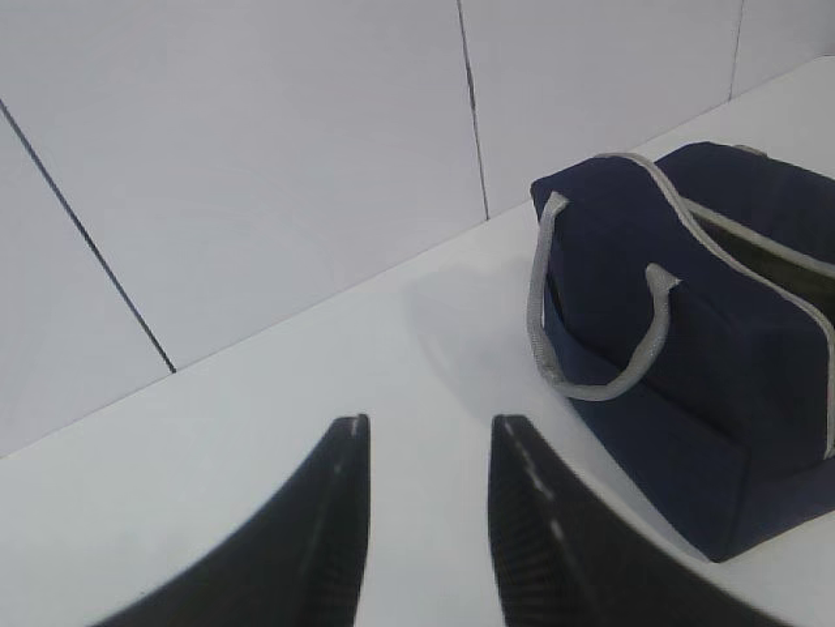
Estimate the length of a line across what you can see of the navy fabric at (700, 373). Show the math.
Physical size ≈ 28.5 cm
Edges: (538, 180), (818, 512)
Size in pixels = √((818 − 538)² + (512 − 180)²) = 434 px
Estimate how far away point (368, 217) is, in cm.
70.0
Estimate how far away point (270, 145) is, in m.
0.604
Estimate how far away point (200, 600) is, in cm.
6.5
